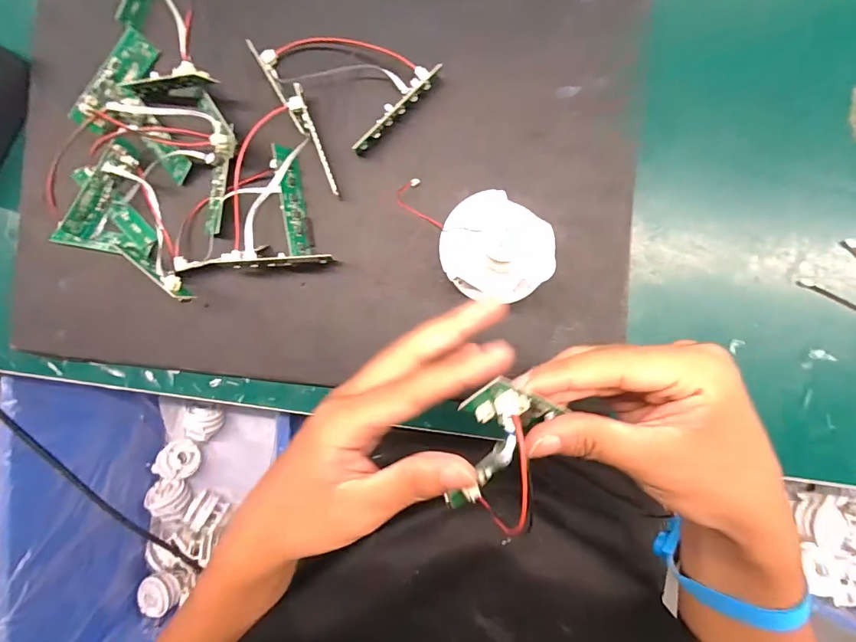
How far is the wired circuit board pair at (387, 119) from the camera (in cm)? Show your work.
Opposite edges: (259, 66), (443, 66)
Actual size: about 13.2 cm
Size in pixels = 443 - 259 = 184 px
Focal length: about 430 px
Distance from the camera = focal length * actual size / size in pixels = 430 * 13.2 / 184 = 30.8 cm
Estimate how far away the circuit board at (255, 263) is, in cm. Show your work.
Opposite edges: (173, 264), (332, 256)
Actual size: about 11.7 cm
Size in pixels = sqrt((332 - 173)^2 + (264 - 256)^2) = 159 px
Distance from the camera = focal length * actual size / size in pixels = 430 * 11.7 / 159 = 31.6 cm
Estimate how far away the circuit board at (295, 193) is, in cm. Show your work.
Opposite edges: (282, 146), (302, 255)
Actual size: about 8.2 cm
Size in pixels = sqrt((302 - 282)^2 + (255 - 146)^2) = 111 px
Distance from the camera = focal length * actual size / size in pixels = 430 * 8.2 / 111 = 31.8 cm
